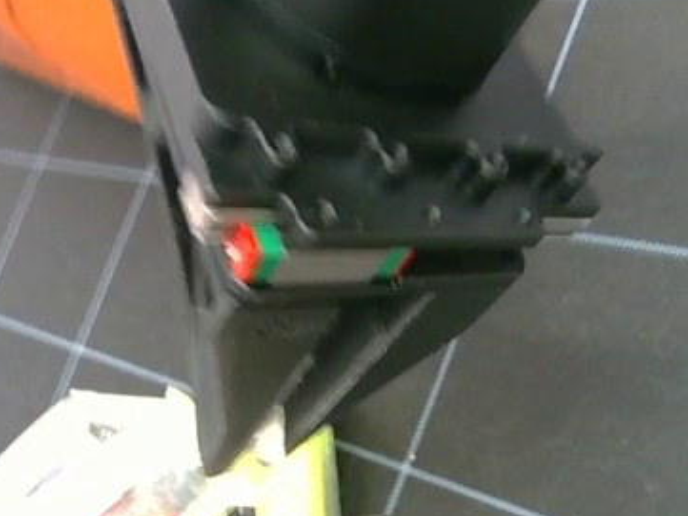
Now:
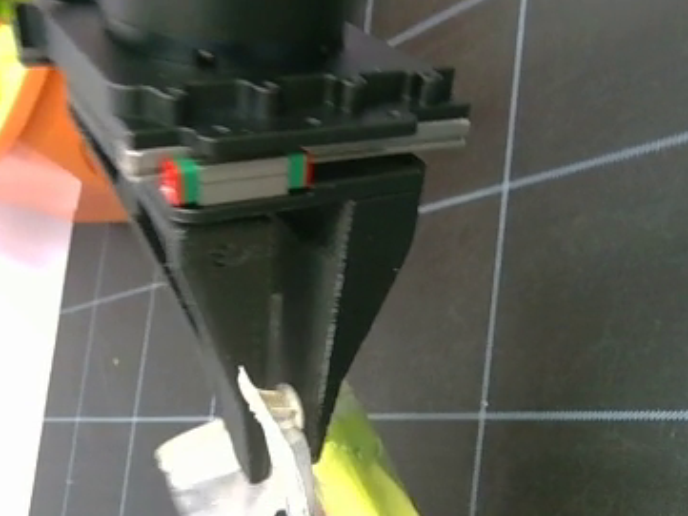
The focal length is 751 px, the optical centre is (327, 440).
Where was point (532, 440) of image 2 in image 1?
out of view
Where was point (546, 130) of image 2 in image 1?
hidden
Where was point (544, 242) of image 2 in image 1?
[525, 305]
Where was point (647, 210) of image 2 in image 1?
[646, 317]
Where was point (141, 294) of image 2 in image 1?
[22, 164]
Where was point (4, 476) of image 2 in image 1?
out of view
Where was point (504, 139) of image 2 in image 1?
hidden
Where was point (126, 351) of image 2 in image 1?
out of view
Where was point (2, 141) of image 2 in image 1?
out of view
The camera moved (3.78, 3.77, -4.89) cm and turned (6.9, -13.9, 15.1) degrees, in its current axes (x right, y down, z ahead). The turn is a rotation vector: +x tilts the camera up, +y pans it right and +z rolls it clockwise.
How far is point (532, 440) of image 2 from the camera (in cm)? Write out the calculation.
In image 1: out of view, so can't triangulate
Depth ≈ 30.1 cm
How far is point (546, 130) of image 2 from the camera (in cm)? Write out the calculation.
In image 1: hidden, so can't triangulate
Depth ≈ 31.9 cm
